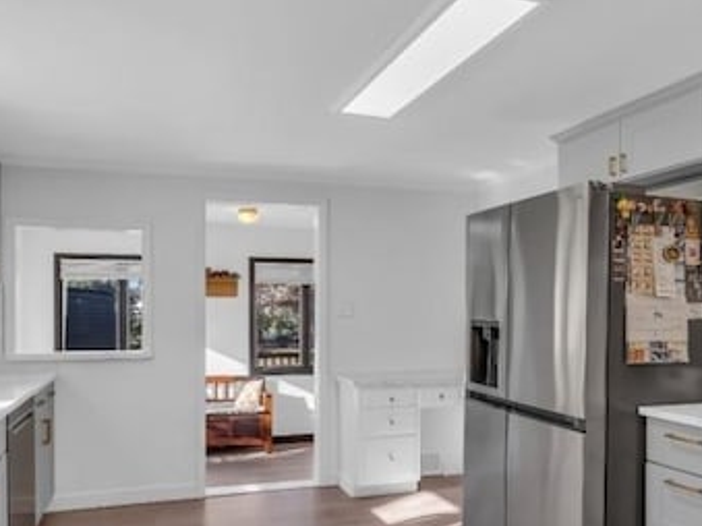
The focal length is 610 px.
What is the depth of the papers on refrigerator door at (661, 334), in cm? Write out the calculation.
Edge pixels: (657, 297), (657, 364)
Actual size ~ 27.5 cm
Size in the image = 364 - 297 = 67 px
Distance from the camera = focal length * actual size / size in the image = 610 * 27.5 / 67 = 250.4 cm
